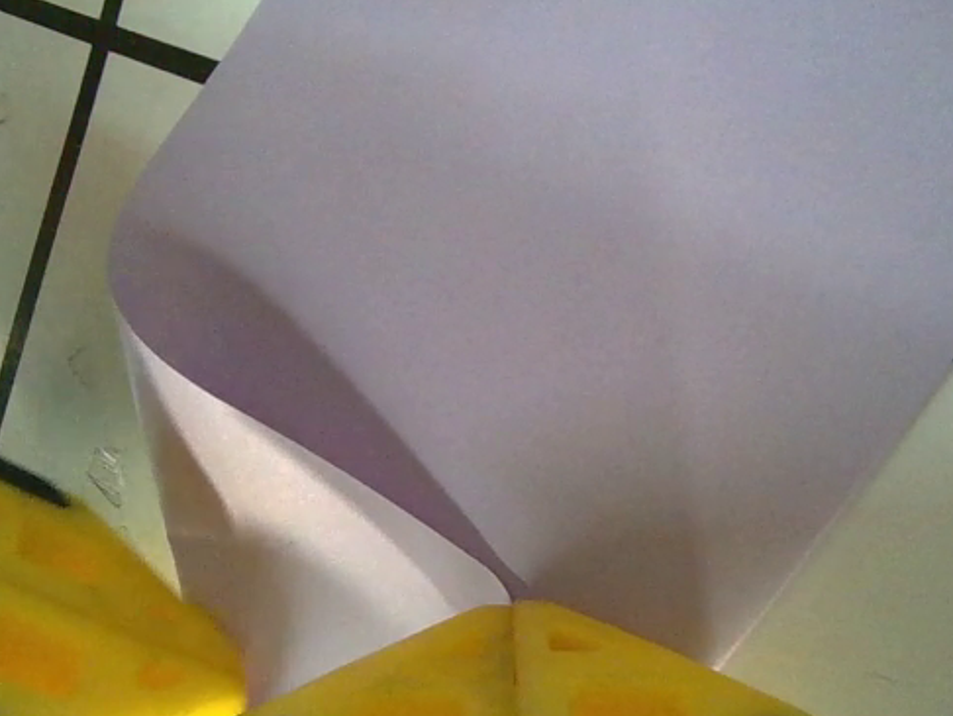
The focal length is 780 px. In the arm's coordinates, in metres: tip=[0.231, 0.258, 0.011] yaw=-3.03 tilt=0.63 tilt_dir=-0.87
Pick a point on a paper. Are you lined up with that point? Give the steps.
Paper: at (595, 210)
Going straight down, the gripper lands at: (518, 642)
Error right in the image ≈ 0.012 m
Error up in the image ≈ 0.051 m
Image right, in the arm's axes = (cos(yaw), sin(yaw)) = (cos(-3.03), sin(-3.03)) = (-0.994, -0.111)
Image up, in the arm's axes = (-sin(yaw), cos(yaw)) = (0.111, -0.994)
Move = error right * image right + error up * image up = 0.012 * (-0.994, -0.111) + 0.051 * (0.111, -0.994) = (-0.006, -0.052) m
Goal = tip + move = (0.231, 0.258) + (-0.006, -0.052) = (0.225, 0.206) m
Distance to move = sqrt((-0.006)^2 + (-0.052)^2) = 0.052 m
Lined up (within 0.02 m)? 0.052 >= 0.02, so no
